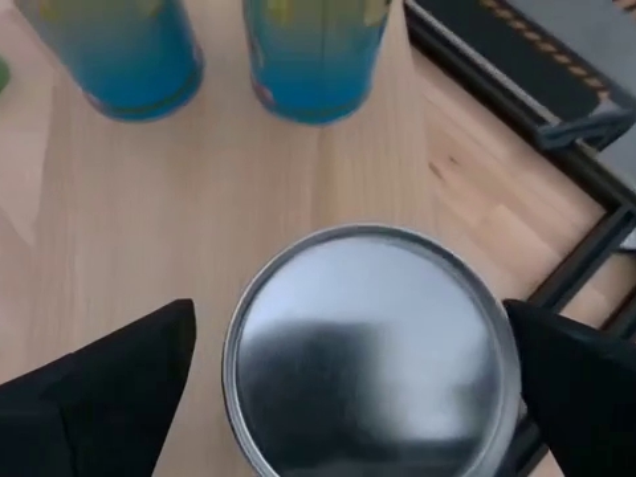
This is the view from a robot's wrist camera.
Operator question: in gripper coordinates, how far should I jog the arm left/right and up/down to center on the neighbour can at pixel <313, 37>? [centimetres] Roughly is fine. left 1 centimeter and up 7 centimeters
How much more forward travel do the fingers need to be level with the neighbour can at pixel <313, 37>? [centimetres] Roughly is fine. 9 centimeters
